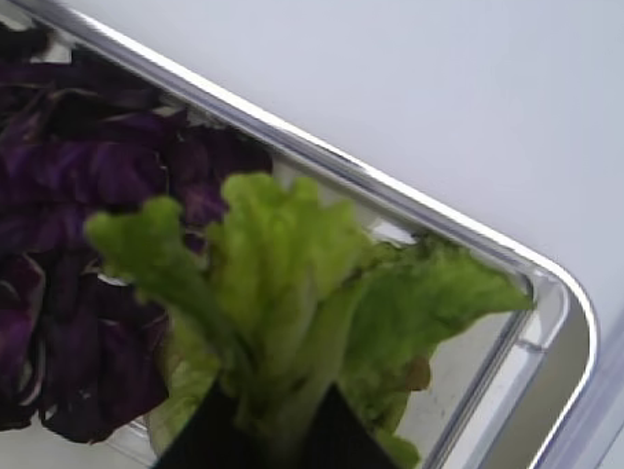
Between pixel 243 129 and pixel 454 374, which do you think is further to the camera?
pixel 454 374

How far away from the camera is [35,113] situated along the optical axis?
20.4 centimetres

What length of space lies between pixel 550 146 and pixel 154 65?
5.27 inches

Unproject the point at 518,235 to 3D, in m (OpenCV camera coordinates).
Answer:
(0.070, 0.000, 0.234)

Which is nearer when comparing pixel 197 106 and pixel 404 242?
pixel 197 106

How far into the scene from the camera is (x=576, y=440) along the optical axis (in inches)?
9.55

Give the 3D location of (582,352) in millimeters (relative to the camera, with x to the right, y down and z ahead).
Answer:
(84, 37, 216)

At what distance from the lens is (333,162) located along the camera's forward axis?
220 mm

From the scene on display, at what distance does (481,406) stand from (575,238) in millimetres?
66

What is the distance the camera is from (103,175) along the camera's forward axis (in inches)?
8.38

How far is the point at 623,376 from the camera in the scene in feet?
0.79

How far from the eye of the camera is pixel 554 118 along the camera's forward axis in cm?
22.9

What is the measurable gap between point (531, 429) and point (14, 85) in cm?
19.9

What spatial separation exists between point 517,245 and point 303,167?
75mm

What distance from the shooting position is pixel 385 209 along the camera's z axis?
22.6cm

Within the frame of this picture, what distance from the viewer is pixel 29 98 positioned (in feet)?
0.67

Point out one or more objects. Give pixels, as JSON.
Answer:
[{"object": "ruffled green lettuce leaf", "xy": [287, 257]}]
